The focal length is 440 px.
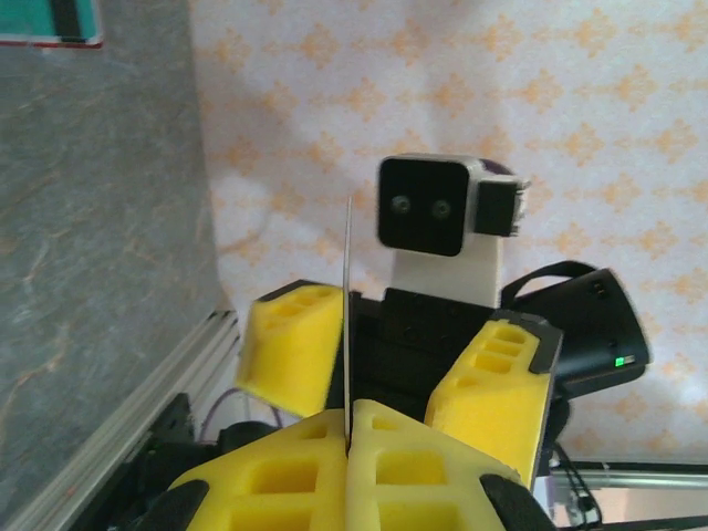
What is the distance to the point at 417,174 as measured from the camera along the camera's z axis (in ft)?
0.61

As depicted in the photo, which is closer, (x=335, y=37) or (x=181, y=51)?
(x=181, y=51)

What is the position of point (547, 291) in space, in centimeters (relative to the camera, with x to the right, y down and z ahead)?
(11.3, 1.4, 24.7)

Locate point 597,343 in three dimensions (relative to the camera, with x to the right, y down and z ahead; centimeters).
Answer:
(12.9, 4.0, 22.4)

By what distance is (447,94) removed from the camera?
0.61m

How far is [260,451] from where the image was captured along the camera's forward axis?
0.233ft

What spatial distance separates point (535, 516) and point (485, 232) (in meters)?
0.14

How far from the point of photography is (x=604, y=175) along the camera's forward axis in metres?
0.62

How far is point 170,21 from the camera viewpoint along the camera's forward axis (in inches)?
19.57

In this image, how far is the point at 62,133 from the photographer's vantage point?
32.2cm

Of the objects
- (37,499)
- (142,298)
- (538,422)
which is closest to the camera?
(538,422)

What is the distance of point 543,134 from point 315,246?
370 mm

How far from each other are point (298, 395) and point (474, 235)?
0.324ft

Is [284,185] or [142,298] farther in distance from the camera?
[284,185]

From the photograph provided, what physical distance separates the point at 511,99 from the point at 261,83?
0.35 meters

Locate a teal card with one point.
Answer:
(33, 17)

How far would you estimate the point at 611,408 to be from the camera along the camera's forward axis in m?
0.73

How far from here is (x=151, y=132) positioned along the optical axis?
0.45 m
